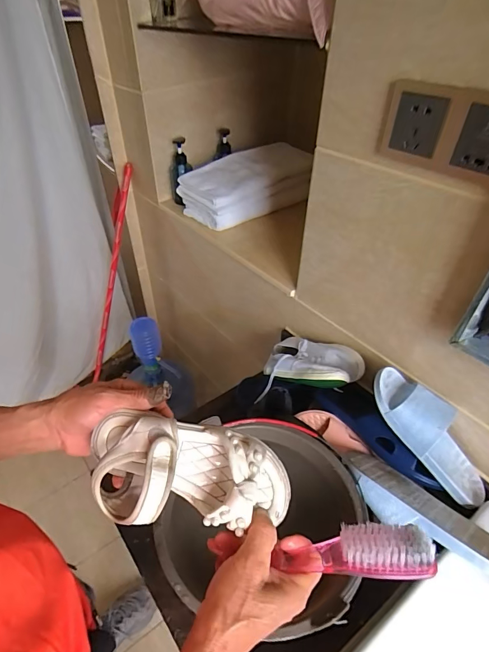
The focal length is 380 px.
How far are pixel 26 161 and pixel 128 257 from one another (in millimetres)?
470

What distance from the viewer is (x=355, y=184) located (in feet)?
2.06

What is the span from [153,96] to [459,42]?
0.89 meters

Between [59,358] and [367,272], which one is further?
[59,358]

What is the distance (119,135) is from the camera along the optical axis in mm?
1181

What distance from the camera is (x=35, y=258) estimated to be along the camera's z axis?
3.935 ft

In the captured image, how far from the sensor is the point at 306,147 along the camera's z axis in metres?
1.26

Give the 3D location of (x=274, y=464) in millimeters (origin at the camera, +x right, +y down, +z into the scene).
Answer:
(29, 140, 377)

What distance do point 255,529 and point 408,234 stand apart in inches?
18.59

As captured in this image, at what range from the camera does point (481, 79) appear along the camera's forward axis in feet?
1.50

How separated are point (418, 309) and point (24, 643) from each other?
614mm

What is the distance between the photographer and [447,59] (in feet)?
1.57

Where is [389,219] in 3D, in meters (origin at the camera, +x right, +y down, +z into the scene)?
(0.219, -0.161, 0.609)

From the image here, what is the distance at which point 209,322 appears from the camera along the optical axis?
1.33 metres

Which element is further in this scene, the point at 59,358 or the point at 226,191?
the point at 59,358

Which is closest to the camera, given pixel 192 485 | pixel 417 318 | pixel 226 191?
pixel 192 485

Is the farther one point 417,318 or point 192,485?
point 417,318

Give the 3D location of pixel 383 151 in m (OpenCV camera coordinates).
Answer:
(0.193, -0.243, 0.565)

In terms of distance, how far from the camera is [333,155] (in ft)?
2.09

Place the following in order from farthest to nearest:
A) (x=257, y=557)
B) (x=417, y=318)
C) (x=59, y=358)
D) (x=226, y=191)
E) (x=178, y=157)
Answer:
(x=59, y=358) > (x=178, y=157) > (x=226, y=191) > (x=417, y=318) > (x=257, y=557)

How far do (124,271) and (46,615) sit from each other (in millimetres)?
1369

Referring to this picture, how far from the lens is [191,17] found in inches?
34.76

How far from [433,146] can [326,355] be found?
38.8 cm
